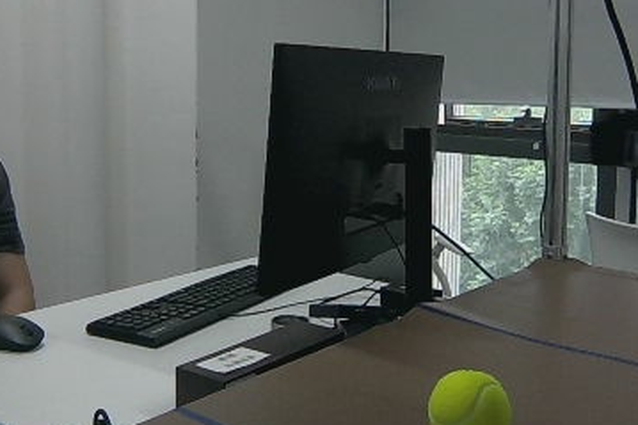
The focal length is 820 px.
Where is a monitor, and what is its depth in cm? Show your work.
Position in the image: (347, 191)
Endpoints: (344, 270), (358, 50)
Size in pixels = sqrt((358 - 344)^2 + (270 - 50)^2) = 220 px
Real size ≈ 32.1 cm
Depth = focal length * real size / size in pixels = 820 * 32.1 / 220 = 119.6 cm
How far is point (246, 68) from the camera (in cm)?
253.7
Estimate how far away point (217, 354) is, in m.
1.016
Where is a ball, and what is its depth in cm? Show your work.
Position in the image: (470, 404)
Endpoints: (429, 411), (510, 411)
Size in pixels = 510 - 429 = 81 px
Real size ≈ 6.7 cm
Depth = focal length * real size / size in pixels = 820 * 6.7 / 81 = 67.8 cm
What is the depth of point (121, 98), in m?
2.561
